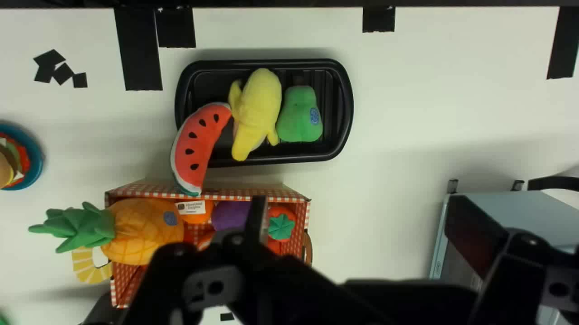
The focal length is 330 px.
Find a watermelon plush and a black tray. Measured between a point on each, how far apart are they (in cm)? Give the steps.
Watermelon plush: at (204, 124), depth ~ 42.7 cm
Black tray: at (208, 77), depth ~ 46.4 cm
Difference across the image ~ 7.1 cm
Depth difference = 46.4 - 42.7 = 3.7 cm
Distance = sqrt(difference across the image**2 + depth difference**2) = sqrt(7.1**2 + 3.7**2) = 8.0 cm
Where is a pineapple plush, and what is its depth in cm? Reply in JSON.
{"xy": [137, 225], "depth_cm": 38.2}
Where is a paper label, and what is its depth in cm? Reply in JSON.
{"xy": [193, 206], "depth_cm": 47.1}
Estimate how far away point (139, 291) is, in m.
0.090
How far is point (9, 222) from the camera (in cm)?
50.5
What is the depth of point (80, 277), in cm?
43.5
